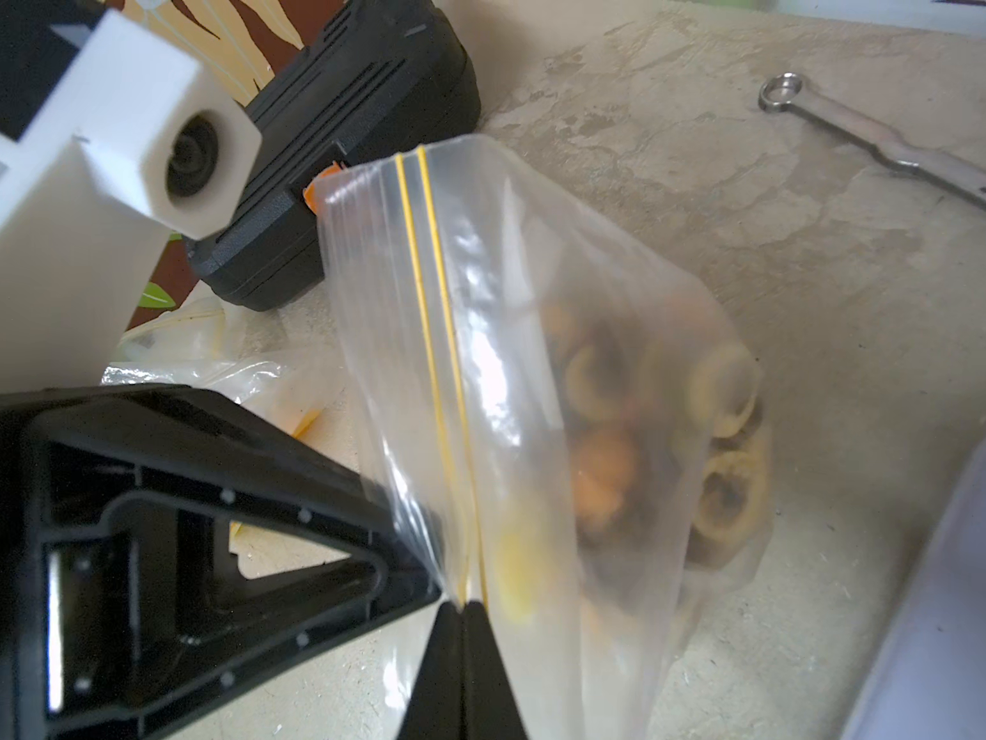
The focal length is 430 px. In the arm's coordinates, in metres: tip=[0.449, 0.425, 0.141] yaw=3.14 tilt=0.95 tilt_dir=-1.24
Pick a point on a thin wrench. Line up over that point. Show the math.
Thin wrench: at (786, 91)
Spot straight below the gripper: (569, 606)
Error right in the picture ≈ 0.140 m
Error up in the picture ≈ 0.234 m
Picture right, in the arm's axes = (cos(yaw), sin(yaw)) = (cos(3.14), sin(3.14)) = (-1.000, 0.002)
Picture up, in the arm's axes = (-sin(yaw), cos(yaw)) = (-0.002, -1.000)
Move = error right · picture right + error up · picture up = 0.140 · (-1.000, 0.002) + 0.234 · (-0.002, -1.000) = (-0.140, -0.234) m
Target = tip + move = (0.449, 0.425) + (-0.140, -0.234) = (0.309, 0.191) m
Distance to move = √((-0.140)² + (-0.234)²) = 0.273 m
Lined up to begin with (within 0.02 m)? 0.273 ≥ 0.02, so no
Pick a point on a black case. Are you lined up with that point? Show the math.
Black case: at (376, 91)
Spot straight below the gripper: (569, 606)
Error right in the picture ≈ -0.081 m
Error up in the picture ≈ 0.279 m
Picture right, in the arm's axes = (cos(yaw), sin(yaw)) = (cos(3.14), sin(3.14)) = (-1.000, 0.002)
Picture up, in the arm's axes = (-sin(yaw), cos(yaw)) = (-0.002, -1.000)
Move = error right · picture right + error up · picture up = -0.081 · (-1.000, 0.002) + 0.279 · (-0.002, -1.000) = (0.080, -0.279) m
Target = tip + move = (0.449, 0.425) + (0.080, -0.279) = (0.529, 0.146) m
Distance to move = √(0.080² + (-0.279)²) = 0.290 m
Lined up (within 0.02 m)? 0.290 ≥ 0.02, so no
